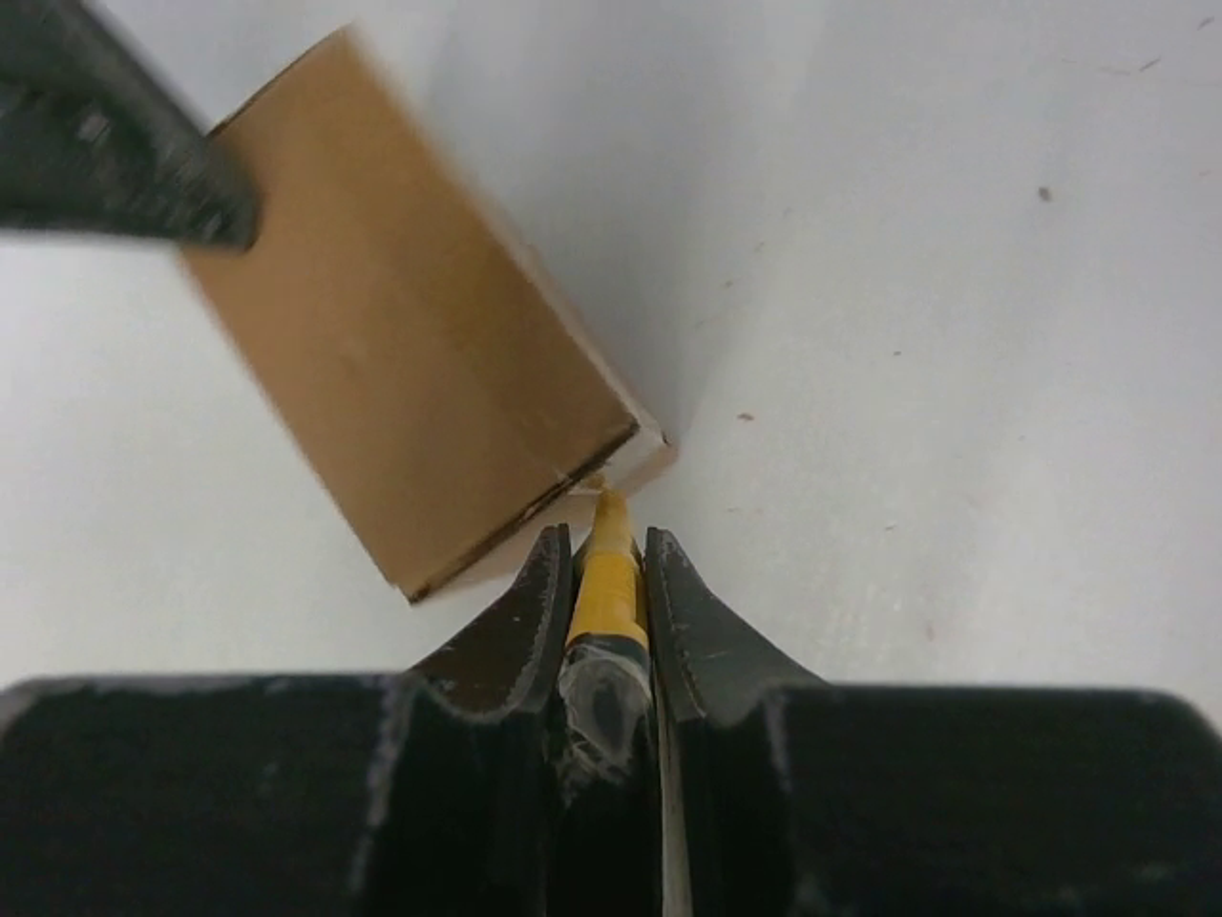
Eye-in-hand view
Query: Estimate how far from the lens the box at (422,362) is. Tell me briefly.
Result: The z-distance from the camera to the box at (422,362) is 5.9 in.
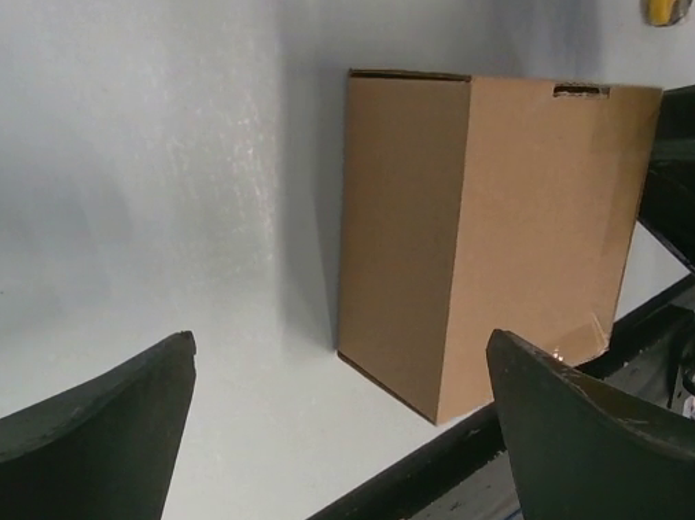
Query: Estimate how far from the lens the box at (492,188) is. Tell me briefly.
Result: The z-distance from the camera to the box at (492,188) is 6.3 in.
